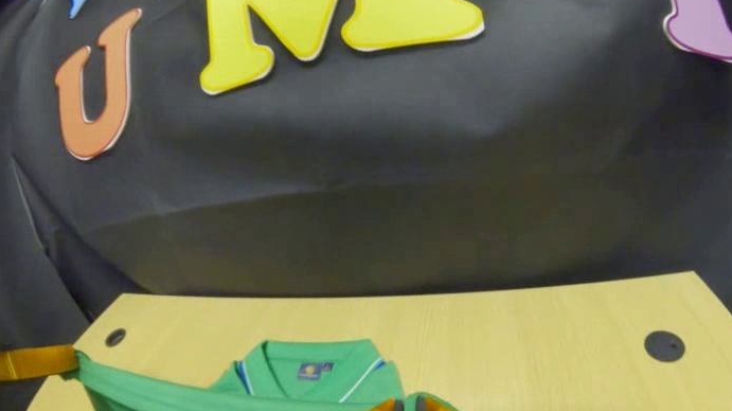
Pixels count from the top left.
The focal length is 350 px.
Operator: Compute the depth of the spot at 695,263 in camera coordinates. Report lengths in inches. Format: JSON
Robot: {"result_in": 12.7}
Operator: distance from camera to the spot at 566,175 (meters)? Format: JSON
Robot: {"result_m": 0.333}
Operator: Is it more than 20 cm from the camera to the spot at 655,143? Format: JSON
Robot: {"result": true}
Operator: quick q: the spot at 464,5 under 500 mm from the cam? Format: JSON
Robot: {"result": true}
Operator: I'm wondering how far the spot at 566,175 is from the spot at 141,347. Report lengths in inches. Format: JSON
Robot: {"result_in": 26.8}
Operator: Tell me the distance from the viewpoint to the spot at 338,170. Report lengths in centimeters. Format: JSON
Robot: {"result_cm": 38.9}
